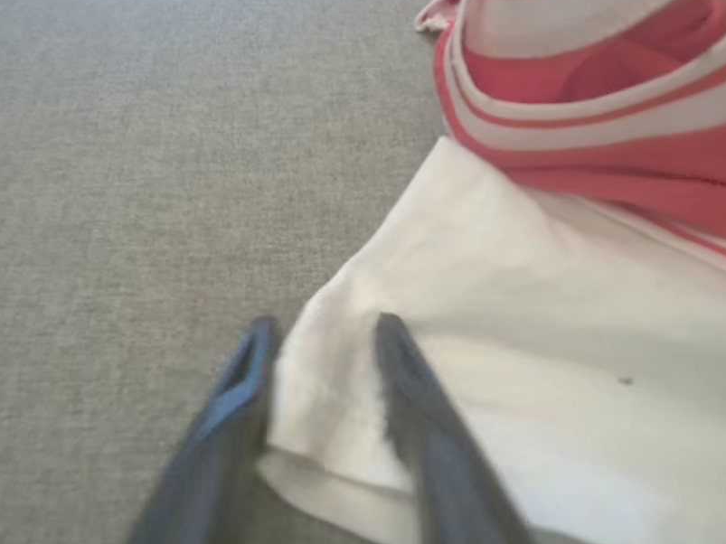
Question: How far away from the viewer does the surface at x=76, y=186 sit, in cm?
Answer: ~11.6 cm.

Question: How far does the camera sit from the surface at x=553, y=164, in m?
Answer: ~0.112 m.

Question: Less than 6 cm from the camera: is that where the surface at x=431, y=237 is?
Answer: No.

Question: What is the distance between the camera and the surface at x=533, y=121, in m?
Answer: ~0.105 m.

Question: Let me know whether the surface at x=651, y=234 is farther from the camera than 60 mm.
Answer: Yes.

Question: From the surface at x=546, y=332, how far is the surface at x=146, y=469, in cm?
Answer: ~8.7 cm.

